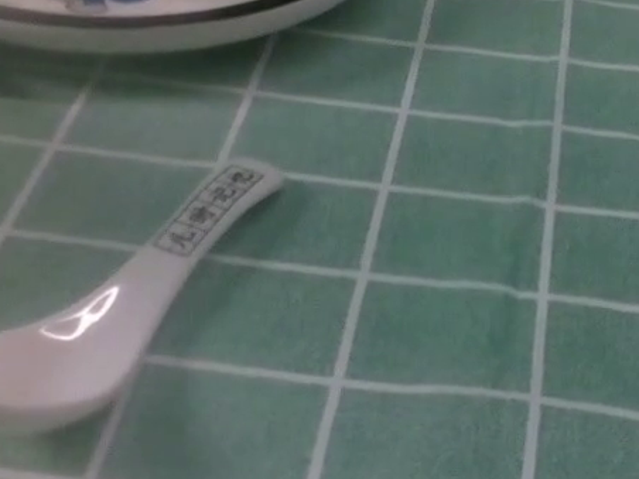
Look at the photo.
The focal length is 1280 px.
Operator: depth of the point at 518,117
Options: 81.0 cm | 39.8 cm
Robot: 39.8 cm
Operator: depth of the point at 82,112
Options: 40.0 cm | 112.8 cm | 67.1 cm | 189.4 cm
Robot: 40.0 cm
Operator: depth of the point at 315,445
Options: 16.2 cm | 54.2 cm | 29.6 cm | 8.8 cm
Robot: 29.6 cm
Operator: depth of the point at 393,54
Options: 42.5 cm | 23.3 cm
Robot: 42.5 cm
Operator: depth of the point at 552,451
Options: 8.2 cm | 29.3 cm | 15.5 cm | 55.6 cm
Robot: 29.3 cm
